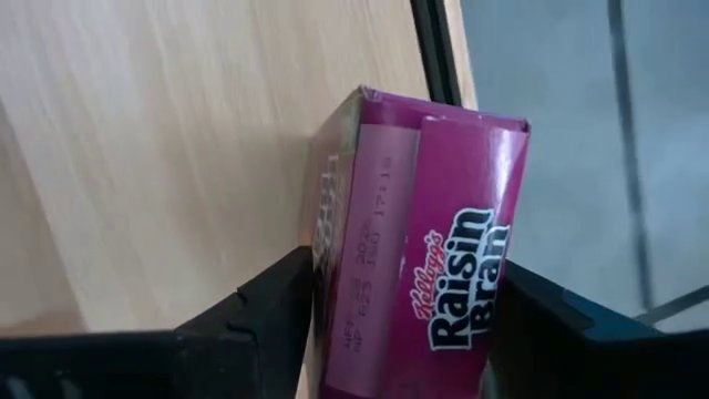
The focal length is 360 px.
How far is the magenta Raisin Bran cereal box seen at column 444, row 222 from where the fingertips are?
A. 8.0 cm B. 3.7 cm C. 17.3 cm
B. 3.7 cm
